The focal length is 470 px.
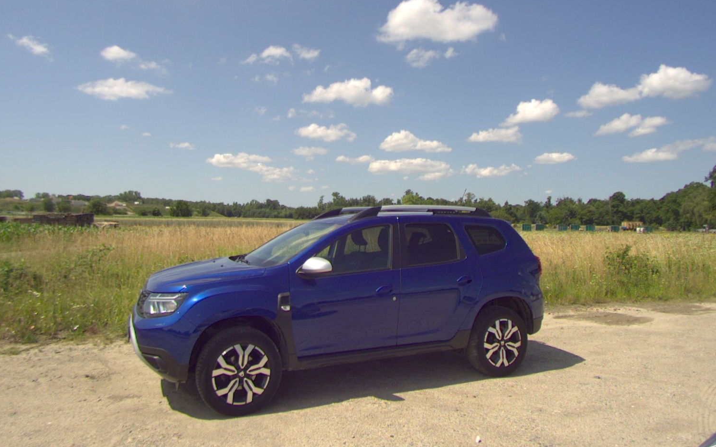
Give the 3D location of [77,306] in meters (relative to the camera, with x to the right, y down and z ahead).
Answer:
(-3.75, 1.07, 6.05)

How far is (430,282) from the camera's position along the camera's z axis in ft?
14.9

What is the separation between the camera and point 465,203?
5178mm

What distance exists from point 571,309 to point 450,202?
5268 millimetres

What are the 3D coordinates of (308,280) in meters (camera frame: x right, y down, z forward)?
(-0.43, 0.47, 4.05)

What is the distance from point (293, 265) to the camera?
160 inches

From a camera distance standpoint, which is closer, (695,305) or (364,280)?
(364,280)

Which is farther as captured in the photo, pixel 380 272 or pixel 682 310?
pixel 682 310

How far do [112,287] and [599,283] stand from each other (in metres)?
9.66

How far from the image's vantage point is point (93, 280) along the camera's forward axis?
804 cm

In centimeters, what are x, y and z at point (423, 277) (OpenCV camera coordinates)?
(60, 49, 448)

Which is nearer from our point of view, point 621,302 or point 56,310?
point 56,310

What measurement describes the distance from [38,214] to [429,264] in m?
57.5

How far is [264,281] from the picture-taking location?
3873mm

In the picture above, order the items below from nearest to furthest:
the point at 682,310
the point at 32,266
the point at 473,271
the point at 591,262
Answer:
the point at 473,271 < the point at 32,266 < the point at 682,310 < the point at 591,262

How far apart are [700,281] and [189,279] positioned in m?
12.5

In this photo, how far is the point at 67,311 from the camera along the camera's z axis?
246 inches

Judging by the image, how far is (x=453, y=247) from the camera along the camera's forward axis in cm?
503

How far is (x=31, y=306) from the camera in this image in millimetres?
6076

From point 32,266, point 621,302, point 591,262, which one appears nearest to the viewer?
point 32,266

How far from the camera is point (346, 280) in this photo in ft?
13.7

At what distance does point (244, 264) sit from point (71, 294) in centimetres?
424

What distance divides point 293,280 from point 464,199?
2.39m
